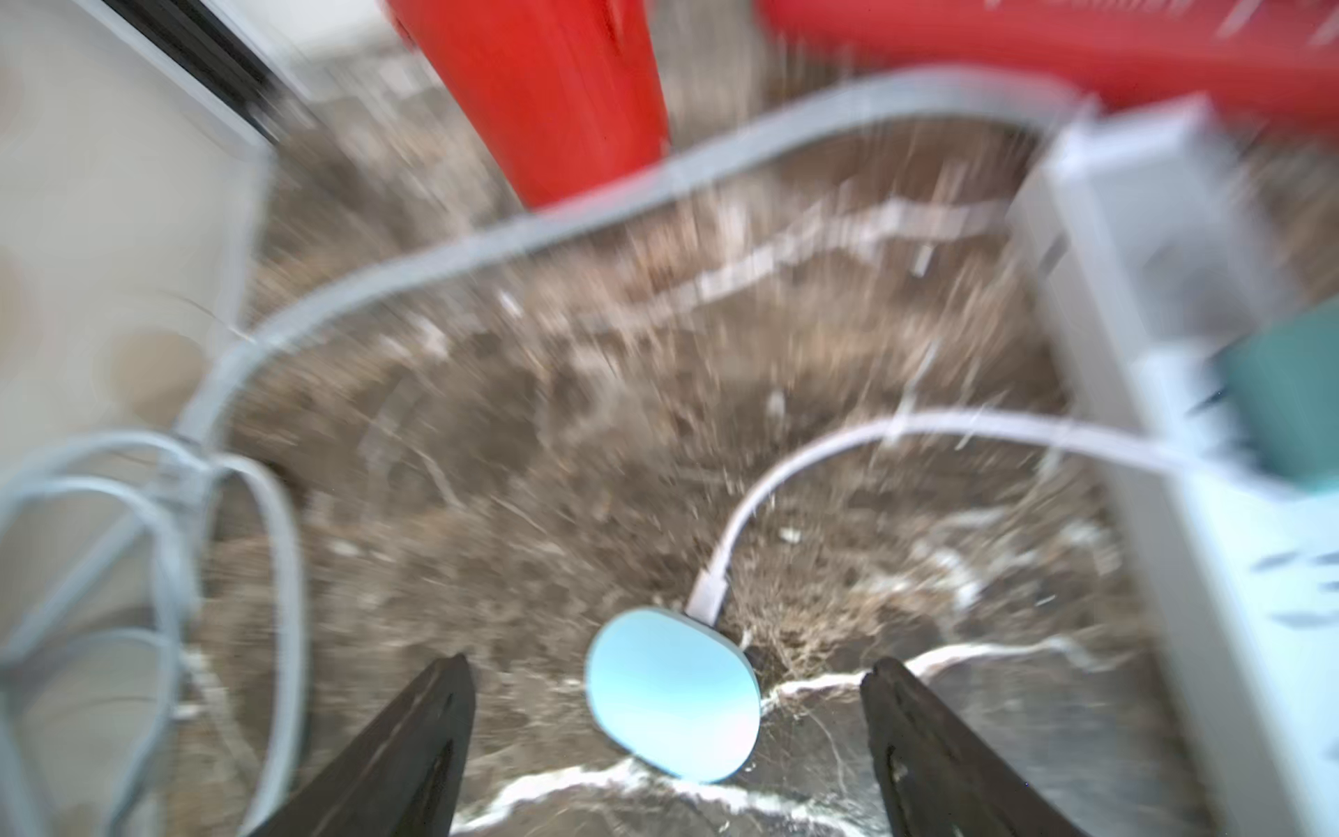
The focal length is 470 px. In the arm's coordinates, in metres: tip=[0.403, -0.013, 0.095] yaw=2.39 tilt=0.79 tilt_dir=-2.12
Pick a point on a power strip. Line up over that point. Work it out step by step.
Power strip: pixel (1141, 236)
Spot straight below the gripper: (704, 638)
Gap right in the image ≈ 0.147 m
Gap up in the image ≈ 0.115 m
Image right, in the arm's axes = (cos(yaw), sin(yaw)) = (cos(2.39), sin(2.39)) = (-0.731, 0.683)
Image up, in the arm's axes = (-sin(yaw), cos(yaw)) = (-0.683, -0.731)
Move = gap right × image right + gap up × image up = 0.147 × (-0.731, 0.683) + 0.115 × (-0.683, -0.731) = (-0.186, 0.016) m
New position = tip + move = (0.403, -0.013) + (-0.186, 0.016) = (0.217, 0.003) m
Length of the move = √((-0.186)² + 0.016²) = 0.187 m
Lined up before moving (within 0.02 m)? 0.187 ≥ 0.02, so no
